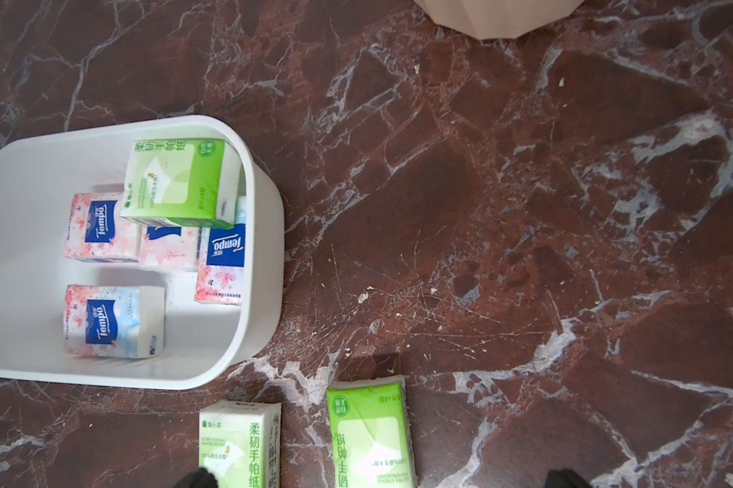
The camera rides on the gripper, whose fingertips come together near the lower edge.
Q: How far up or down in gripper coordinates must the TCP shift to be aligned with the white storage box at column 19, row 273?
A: Go 3.0 centimetres down.
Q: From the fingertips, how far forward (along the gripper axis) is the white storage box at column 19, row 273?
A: That'd be 19.5 centimetres.
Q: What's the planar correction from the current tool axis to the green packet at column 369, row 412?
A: You'd move 0.8 centimetres left and 7.8 centimetres down.
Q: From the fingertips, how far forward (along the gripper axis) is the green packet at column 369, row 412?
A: That'd be 10.0 centimetres.
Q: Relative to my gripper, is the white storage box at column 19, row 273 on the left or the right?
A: Left.
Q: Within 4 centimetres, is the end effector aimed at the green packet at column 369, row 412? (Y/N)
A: N
